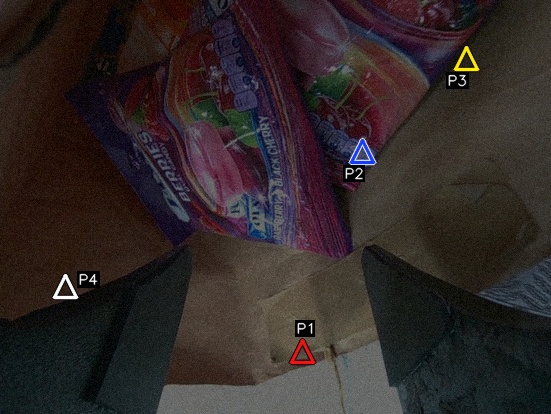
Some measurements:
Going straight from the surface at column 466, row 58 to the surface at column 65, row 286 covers 267 millimetres.
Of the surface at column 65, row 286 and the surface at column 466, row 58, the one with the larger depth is the surface at column 65, row 286.
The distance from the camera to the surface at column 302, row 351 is 192 millimetres.
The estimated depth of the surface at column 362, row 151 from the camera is 174 millimetres.
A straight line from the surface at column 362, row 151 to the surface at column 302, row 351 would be 116 millimetres long.
